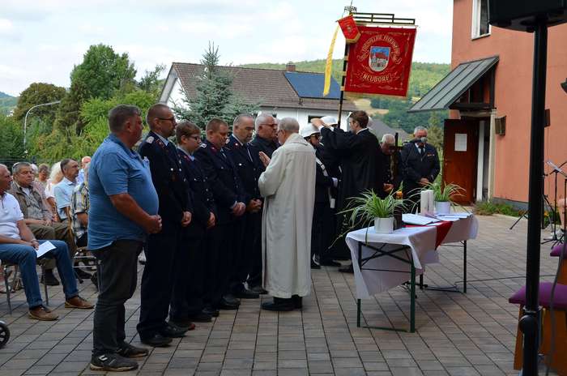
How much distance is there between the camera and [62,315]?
743 centimetres

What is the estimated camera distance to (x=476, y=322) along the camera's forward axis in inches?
282

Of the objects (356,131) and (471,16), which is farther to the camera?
(471,16)

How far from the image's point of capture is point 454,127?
2227cm

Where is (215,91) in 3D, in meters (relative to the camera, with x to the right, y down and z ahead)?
(-1.47, -2.07, 15.86)

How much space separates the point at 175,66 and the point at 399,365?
47770 millimetres

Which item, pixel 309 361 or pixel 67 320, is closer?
pixel 309 361

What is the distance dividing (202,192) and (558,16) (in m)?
3.82

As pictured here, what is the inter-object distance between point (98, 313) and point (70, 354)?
2.32ft

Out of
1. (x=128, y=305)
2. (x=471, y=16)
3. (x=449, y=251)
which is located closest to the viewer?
(x=128, y=305)

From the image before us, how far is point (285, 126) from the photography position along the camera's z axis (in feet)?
25.5

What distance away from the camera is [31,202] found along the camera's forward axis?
9055mm

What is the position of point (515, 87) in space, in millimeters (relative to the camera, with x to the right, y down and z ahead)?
(6295, -2736, 20078)

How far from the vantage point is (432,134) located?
2557 inches

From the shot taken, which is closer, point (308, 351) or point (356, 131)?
point (308, 351)

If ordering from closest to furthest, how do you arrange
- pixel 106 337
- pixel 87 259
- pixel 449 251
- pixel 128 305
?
pixel 106 337
pixel 128 305
pixel 87 259
pixel 449 251

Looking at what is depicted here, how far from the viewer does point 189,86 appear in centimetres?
4497

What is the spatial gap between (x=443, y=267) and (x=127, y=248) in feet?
20.6

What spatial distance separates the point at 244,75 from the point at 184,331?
2185 inches

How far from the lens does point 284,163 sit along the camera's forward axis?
7.58 metres

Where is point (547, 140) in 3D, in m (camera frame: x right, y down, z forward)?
(6.40, -1.15, 17.95)

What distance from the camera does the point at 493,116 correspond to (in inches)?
831

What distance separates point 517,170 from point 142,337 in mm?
15505
